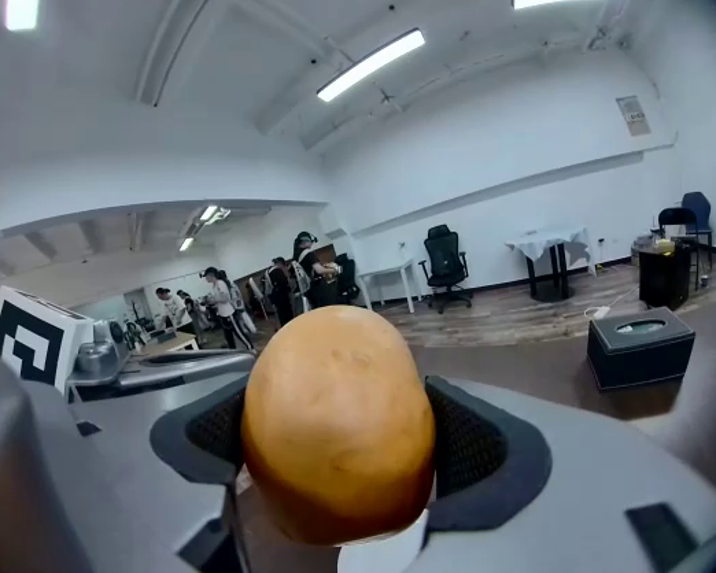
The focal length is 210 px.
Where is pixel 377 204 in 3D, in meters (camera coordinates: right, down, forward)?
(0.374, -1.476, 3.624)

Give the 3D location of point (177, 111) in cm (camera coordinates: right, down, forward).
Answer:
(-219.2, -215.6, 153.0)

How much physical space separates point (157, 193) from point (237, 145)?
1374 mm

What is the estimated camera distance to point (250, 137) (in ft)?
8.081

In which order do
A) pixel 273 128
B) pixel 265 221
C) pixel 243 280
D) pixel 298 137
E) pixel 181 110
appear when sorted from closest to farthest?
1. pixel 181 110
2. pixel 273 128
3. pixel 298 137
4. pixel 265 221
5. pixel 243 280

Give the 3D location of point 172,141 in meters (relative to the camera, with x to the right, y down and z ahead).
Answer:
(-2.104, -1.651, 1.541)

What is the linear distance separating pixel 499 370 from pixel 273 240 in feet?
18.965

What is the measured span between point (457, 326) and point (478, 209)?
1.834 meters

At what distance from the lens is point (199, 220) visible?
4.116m

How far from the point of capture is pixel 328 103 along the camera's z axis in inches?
101.49

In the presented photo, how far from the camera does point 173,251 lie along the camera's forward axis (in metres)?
6.117

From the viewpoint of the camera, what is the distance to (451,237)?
3075 millimetres

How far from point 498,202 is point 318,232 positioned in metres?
3.505

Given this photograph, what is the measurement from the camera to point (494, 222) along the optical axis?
281.5 centimetres

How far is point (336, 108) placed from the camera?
2.755 metres

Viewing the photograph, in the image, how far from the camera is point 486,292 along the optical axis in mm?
3082

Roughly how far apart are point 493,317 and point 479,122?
277.1cm

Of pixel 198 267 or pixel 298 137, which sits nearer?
pixel 298 137

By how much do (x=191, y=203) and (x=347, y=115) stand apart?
2.793 metres

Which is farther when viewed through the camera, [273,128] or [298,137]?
[298,137]

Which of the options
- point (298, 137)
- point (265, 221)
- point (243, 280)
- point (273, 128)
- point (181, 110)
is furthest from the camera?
point (243, 280)

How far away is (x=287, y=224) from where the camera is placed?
16.224 ft

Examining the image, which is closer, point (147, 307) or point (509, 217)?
point (509, 217)
